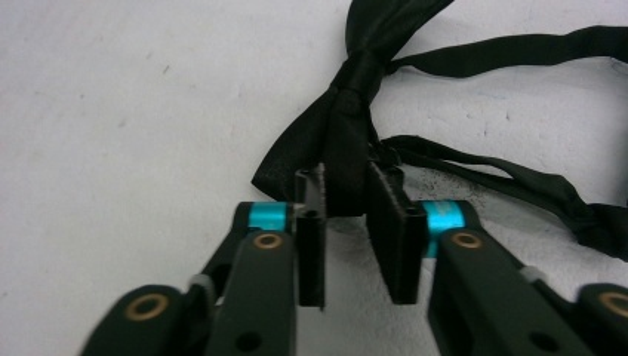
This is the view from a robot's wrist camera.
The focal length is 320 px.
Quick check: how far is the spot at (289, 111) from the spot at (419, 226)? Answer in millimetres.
83 millimetres
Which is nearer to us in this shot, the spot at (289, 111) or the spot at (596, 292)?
the spot at (596, 292)
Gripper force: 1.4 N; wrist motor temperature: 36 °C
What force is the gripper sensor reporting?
1.4 N
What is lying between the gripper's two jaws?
Part of the black bow tie.
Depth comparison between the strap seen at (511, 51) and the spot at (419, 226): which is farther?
the strap seen at (511, 51)
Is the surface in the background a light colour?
Yes, it's whitish.
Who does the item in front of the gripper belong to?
I can't tell from the photo.
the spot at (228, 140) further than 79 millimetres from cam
yes
